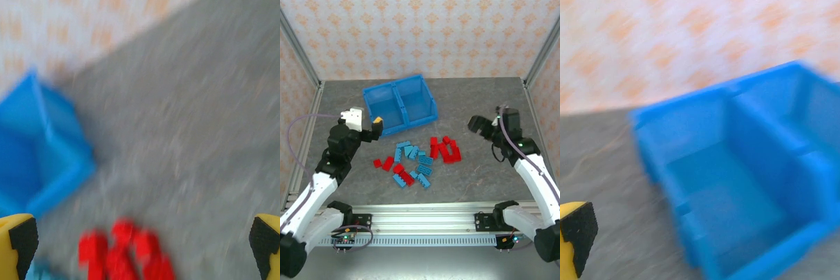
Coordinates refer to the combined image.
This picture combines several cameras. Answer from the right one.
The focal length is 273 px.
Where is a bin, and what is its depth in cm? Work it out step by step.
Pixel: (713, 92)
Edges: (753, 74), (808, 249)
Size in pixels = √((808 − 753)² + (249 − 74)²) = 183 px
True size ≈ 25.9 cm
Depth = focal length × true size ÷ size in pixels = 273 × 25.9 ÷ 183 = 38.6 cm
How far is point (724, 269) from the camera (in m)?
0.310
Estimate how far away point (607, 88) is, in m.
0.542
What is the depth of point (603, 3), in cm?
45.2
